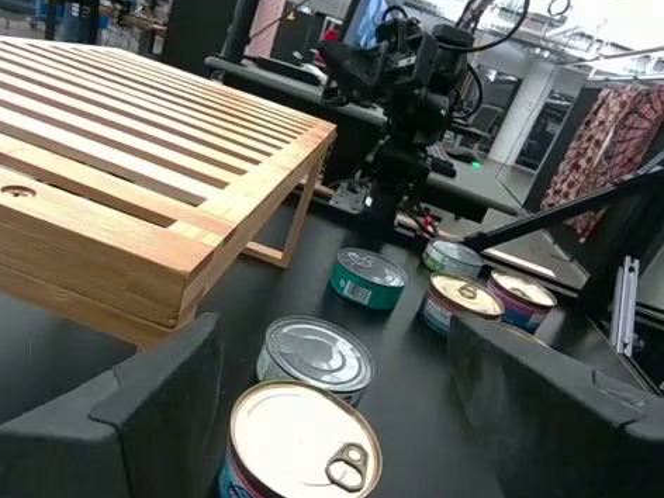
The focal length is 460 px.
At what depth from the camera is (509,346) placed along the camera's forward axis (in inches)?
3.39

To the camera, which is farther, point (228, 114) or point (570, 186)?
point (570, 186)

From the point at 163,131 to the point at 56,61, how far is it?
15.2 cm

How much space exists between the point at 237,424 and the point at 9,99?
20.0 cm

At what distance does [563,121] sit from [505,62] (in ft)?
3.086

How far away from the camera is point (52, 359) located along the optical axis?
28.6 centimetres

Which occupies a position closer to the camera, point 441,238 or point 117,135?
point 117,135

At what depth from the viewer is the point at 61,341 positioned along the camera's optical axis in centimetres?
30.3

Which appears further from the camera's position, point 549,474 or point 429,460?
point 429,460

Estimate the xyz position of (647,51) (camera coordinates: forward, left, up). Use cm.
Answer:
(459.2, -301.2, 189.6)

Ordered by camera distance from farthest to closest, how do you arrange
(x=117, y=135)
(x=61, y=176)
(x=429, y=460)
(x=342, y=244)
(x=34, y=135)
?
(x=342, y=244) → (x=429, y=460) → (x=117, y=135) → (x=34, y=135) → (x=61, y=176)

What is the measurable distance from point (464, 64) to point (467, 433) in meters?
0.484

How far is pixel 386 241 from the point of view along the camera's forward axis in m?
0.726

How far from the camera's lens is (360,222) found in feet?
2.484

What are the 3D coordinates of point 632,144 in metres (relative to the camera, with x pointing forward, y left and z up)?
(4.637, -2.903, 1.019)

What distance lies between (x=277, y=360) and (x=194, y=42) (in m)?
3.145

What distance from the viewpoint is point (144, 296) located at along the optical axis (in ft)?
0.450

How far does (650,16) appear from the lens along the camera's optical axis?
4531 mm

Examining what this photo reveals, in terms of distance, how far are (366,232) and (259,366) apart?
1.416ft

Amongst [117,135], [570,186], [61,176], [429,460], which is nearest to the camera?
[61,176]

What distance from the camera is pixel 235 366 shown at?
0.329 metres

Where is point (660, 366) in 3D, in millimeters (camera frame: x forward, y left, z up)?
(717, -491, -177)

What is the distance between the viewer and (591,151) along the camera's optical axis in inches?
198.79
